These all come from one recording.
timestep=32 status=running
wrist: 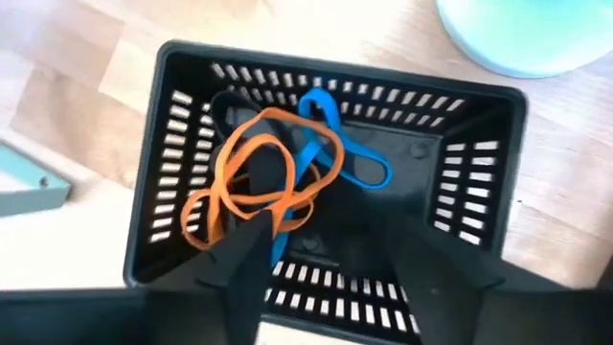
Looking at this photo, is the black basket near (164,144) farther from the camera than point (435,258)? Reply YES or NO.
YES
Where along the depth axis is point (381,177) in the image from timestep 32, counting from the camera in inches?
6.9
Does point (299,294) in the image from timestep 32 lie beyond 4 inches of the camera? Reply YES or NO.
YES
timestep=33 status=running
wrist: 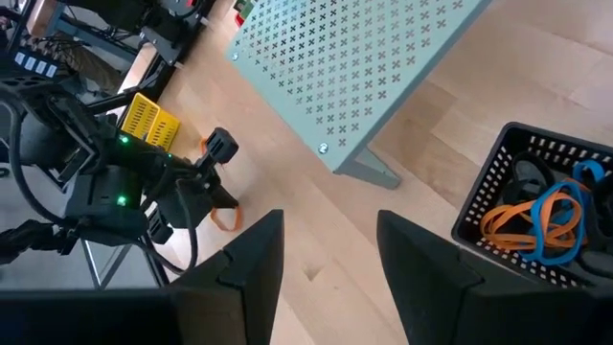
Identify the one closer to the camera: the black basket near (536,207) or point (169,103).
black basket near (536,207)
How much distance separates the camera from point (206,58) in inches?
24.4
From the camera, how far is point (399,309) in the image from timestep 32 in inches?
5.9
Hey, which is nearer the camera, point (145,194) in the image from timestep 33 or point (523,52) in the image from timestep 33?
point (523,52) in the image from timestep 33
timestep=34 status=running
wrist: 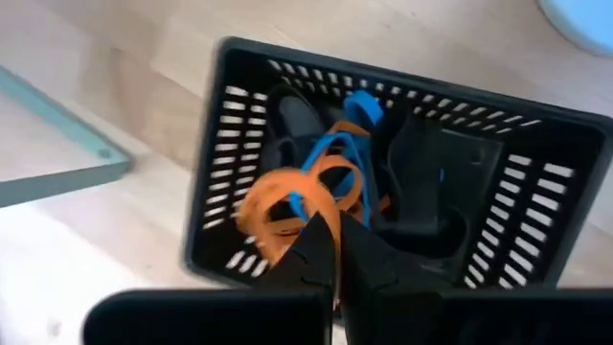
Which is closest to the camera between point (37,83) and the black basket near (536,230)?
black basket near (536,230)
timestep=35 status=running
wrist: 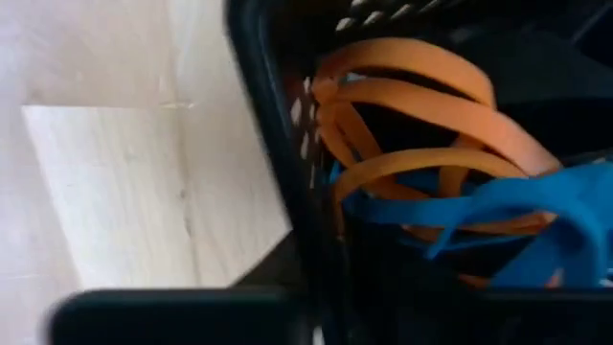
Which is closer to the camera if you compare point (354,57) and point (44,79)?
point (354,57)
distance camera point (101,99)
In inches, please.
3.7
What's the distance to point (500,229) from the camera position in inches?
2.7
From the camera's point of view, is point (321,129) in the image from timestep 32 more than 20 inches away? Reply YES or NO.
NO
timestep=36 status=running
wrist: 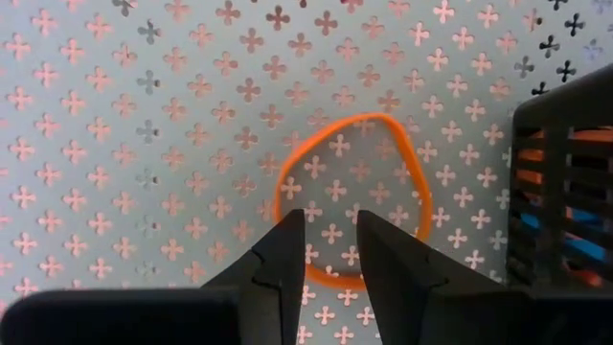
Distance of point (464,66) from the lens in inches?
4.4
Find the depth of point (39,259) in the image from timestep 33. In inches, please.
118.7
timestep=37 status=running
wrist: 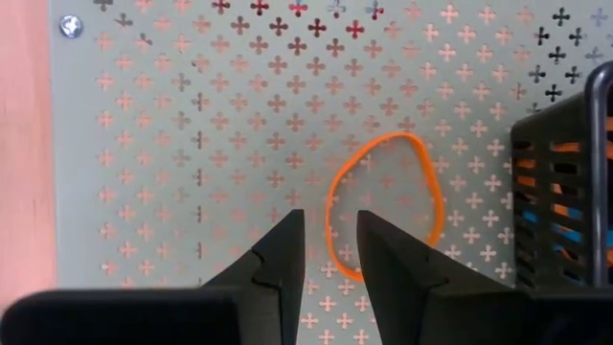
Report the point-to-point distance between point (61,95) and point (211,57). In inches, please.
2.5
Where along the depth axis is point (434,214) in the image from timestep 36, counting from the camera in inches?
4.7
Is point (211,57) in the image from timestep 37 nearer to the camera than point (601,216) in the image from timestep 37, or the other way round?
point (601,216) in the image from timestep 37
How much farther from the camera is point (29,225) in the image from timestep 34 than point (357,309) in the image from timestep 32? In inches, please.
3.4
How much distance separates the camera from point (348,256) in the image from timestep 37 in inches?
5.4
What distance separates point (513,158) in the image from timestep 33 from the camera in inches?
11.3
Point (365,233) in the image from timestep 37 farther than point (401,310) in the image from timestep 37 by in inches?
0.9
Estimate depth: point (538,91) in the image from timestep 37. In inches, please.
5.4
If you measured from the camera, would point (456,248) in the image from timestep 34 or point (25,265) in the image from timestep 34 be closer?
point (456,248) in the image from timestep 34
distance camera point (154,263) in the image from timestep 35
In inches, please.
4.7
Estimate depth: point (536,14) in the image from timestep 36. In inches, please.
4.4
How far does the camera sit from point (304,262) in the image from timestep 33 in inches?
16.2
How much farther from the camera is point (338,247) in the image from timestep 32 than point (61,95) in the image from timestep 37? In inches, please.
1.9
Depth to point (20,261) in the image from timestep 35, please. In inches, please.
4.5
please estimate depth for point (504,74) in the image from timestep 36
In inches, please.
4.5
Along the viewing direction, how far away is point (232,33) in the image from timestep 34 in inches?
7.3
